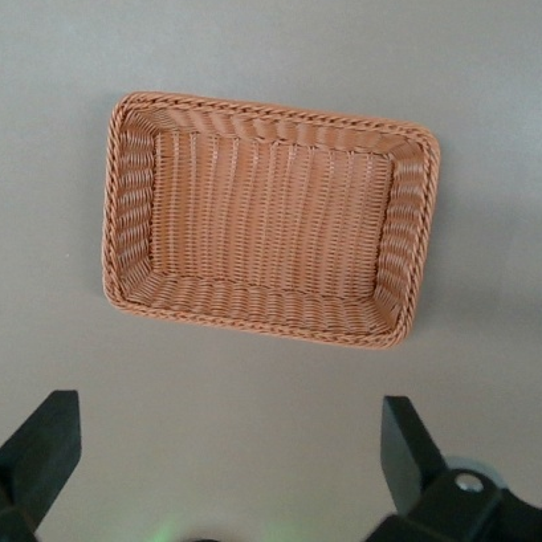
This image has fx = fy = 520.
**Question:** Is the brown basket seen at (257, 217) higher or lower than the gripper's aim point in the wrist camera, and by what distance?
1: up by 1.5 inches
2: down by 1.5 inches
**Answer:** 1

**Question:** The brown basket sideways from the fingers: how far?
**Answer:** right by 0.1 inches

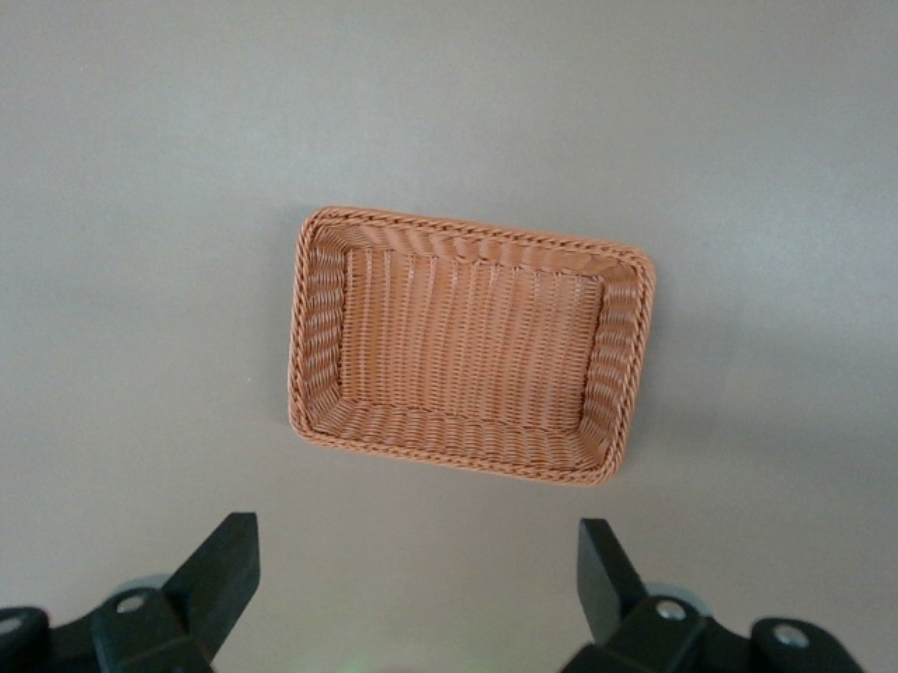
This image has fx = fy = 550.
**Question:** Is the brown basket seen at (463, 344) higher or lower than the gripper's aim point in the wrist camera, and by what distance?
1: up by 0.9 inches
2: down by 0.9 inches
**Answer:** 1

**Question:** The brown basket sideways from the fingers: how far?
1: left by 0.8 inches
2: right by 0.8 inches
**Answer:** 2

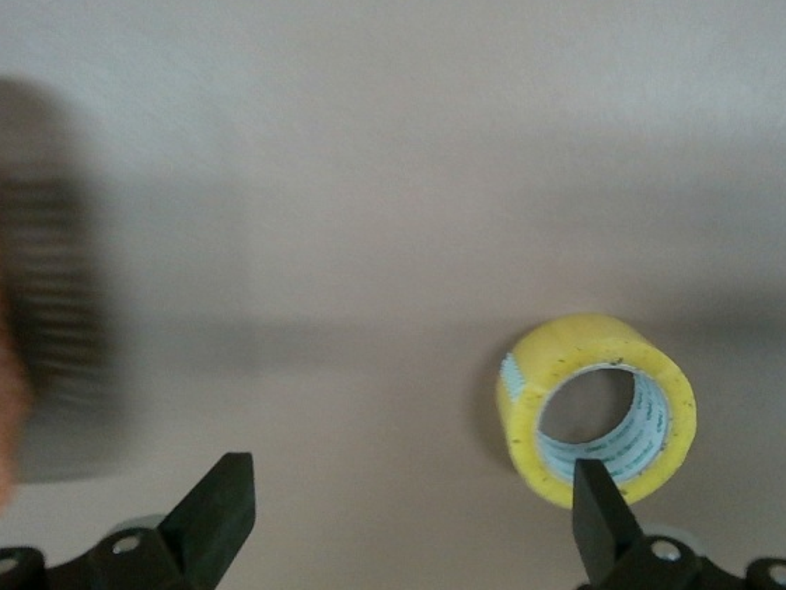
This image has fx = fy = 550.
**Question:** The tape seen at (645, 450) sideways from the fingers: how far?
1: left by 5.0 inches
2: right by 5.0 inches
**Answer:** 2

